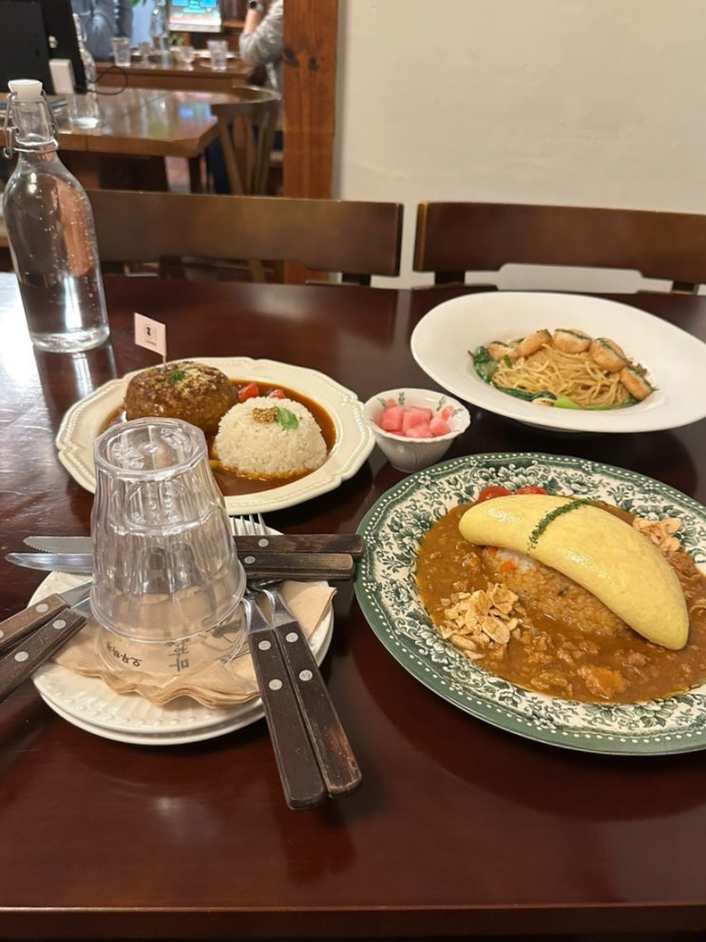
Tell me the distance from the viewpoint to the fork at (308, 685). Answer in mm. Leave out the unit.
528

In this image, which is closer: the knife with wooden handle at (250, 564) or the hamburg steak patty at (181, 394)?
knife with wooden handle

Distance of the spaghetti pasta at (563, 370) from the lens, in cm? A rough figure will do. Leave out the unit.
90

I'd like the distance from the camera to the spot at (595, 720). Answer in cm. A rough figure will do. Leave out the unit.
53

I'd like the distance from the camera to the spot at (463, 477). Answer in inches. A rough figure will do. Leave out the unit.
28

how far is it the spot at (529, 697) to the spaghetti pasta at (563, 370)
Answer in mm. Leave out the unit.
435

